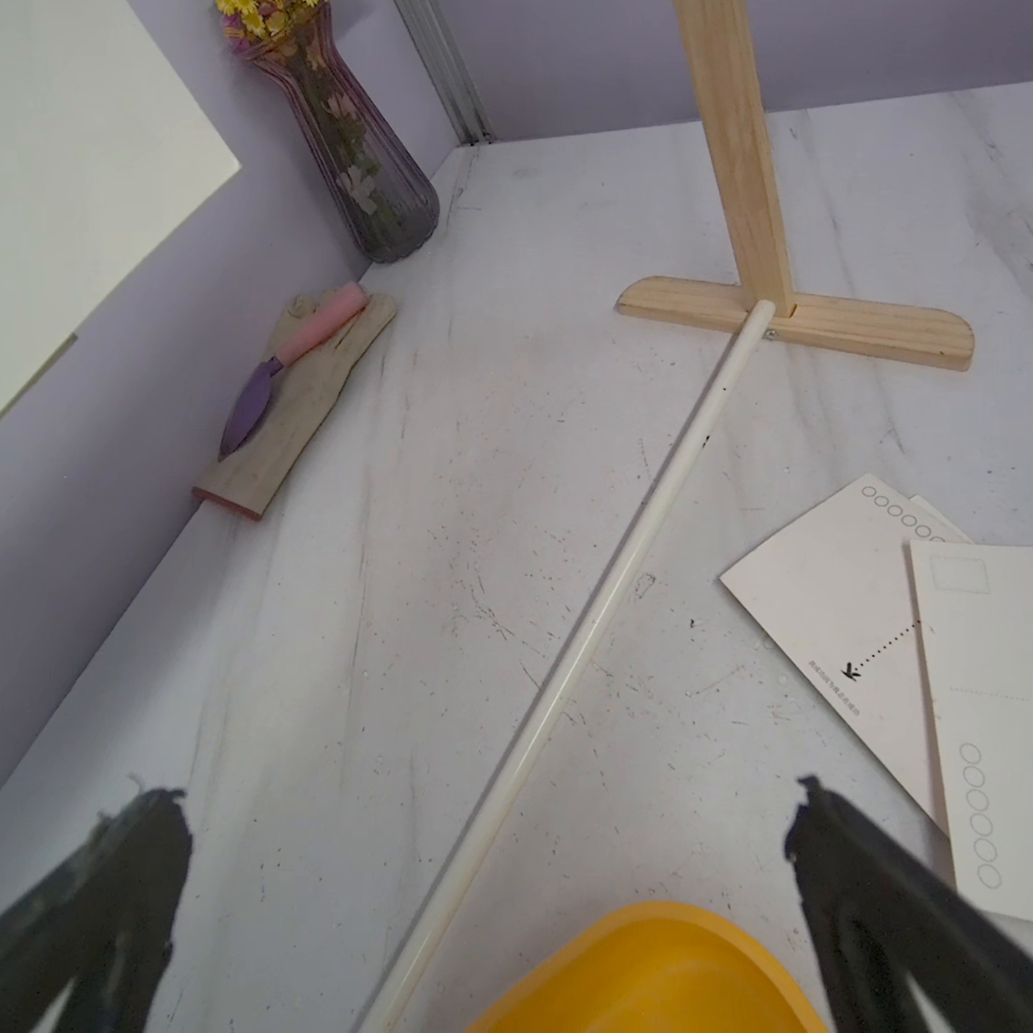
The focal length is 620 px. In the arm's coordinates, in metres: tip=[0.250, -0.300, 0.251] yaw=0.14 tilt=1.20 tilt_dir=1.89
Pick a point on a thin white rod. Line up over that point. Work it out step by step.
Thin white rod: pixel (461, 867)
Going straight down, the gripper lands at: (699, 929)
Offset right in the image ≈ -0.119 m
Offset up in the image ≈ 0.032 m
Image right, in the arm's axes = (cos(yaw), sin(yaw)) = (cos(0.14), sin(0.14)) = (0.990, 0.140)
Image up, in the arm's axes = (-sin(yaw), cos(yaw)) = (-0.140, 0.990)
Move = offset right · image right + offset up · image up = -0.119 · (0.990, 0.140) + 0.032 · (-0.140, 0.990) = (-0.122, 0.015) m
Goal = tip + move = (0.250, -0.300) + (-0.122, 0.015) = (0.128, -0.285) m
Distance to move = √((-0.122)² + 0.015²) = 0.123 m
Lined up before moving (within 0.02 m)? 0.123 ≥ 0.02, so no
